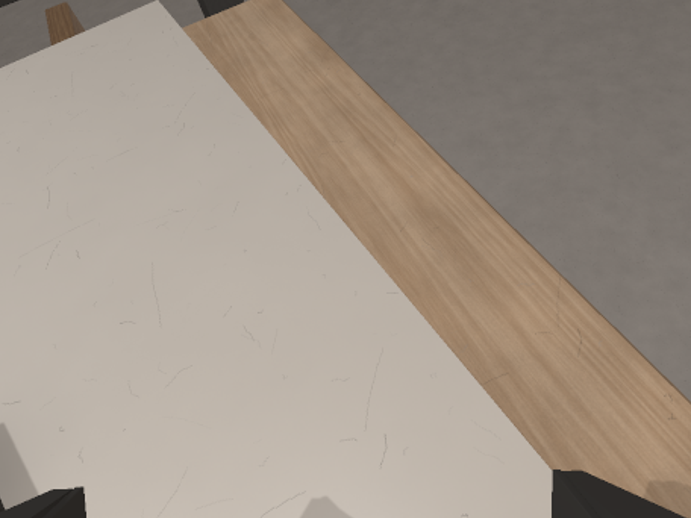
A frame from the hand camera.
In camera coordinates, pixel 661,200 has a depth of 42 inches.
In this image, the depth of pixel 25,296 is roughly 10 inches.
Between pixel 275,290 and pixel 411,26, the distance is 69 inches.
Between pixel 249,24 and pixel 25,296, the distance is 10 inches.
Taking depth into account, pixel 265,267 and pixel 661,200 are 45 inches apart.
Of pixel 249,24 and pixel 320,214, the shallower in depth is pixel 320,214.
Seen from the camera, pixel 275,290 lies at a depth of 9 inches.
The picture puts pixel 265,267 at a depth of 9 inches.
